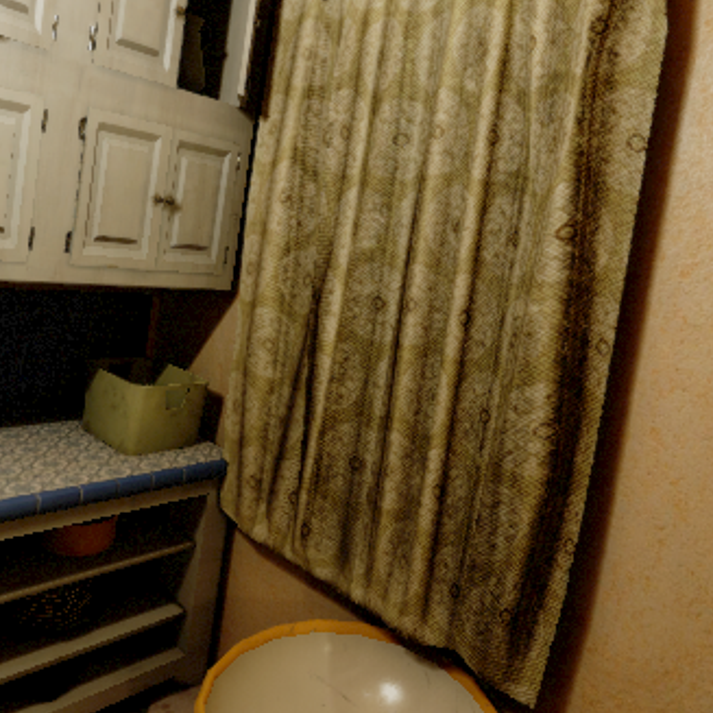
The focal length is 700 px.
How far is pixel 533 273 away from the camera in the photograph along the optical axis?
152 cm

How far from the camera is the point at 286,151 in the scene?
2.10 meters

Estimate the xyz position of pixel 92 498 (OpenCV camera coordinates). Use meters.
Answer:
(-0.73, 0.38, 2.01)

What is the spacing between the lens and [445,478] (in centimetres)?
177

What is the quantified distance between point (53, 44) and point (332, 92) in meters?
0.75

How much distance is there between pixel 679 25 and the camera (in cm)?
143

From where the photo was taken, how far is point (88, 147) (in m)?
1.91

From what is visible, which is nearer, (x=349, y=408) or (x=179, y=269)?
(x=349, y=408)

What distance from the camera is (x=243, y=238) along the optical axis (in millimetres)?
2426

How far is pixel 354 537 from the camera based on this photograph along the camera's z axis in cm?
203

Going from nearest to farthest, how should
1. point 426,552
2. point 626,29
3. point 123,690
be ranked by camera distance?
point 626,29 < point 426,552 < point 123,690

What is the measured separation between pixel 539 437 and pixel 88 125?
1.45 m

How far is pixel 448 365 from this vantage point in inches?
68.3

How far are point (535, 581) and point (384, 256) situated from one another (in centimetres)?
89

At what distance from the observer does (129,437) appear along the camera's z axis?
226 centimetres

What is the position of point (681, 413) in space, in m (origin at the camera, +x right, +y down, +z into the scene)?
(0.69, 0.11, 1.48)

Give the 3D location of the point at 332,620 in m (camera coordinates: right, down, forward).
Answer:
(-0.06, 0.71, 2.00)

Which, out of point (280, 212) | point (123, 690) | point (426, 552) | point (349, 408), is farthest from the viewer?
point (123, 690)

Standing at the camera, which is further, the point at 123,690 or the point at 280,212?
the point at 123,690

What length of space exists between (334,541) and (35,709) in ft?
3.25

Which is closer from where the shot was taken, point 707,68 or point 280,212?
point 707,68

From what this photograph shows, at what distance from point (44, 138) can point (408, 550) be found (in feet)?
4.78

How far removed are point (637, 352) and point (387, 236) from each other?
2.36ft
